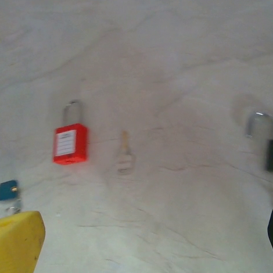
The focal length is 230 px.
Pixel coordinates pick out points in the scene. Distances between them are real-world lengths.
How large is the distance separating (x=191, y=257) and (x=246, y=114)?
14.8cm

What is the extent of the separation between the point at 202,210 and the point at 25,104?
317 mm

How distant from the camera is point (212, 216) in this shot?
0.209m

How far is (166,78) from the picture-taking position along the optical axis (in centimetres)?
27.9

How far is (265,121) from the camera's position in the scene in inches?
8.42

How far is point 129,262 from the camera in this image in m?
0.228

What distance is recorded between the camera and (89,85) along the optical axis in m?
0.331

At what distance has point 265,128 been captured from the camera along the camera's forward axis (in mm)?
212

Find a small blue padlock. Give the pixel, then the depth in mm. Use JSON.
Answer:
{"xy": [6, 190], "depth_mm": 318}

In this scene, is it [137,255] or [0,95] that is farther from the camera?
[0,95]

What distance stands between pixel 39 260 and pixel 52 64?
0.939 ft

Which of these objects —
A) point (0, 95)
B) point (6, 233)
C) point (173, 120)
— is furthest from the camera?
point (0, 95)

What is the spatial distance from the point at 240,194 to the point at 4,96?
0.404m

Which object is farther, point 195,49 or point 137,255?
point 195,49

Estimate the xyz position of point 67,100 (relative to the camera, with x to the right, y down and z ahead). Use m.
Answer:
(-0.100, -0.053, 0.340)

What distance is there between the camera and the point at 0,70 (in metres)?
0.444

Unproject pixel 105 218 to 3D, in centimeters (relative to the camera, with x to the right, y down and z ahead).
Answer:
(-3.4, 9.1, 25.5)

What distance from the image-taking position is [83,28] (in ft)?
1.246

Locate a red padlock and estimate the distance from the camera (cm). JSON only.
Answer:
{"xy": [71, 143], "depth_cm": 28.4}

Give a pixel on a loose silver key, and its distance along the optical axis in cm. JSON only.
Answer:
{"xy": [124, 156], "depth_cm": 26.9}
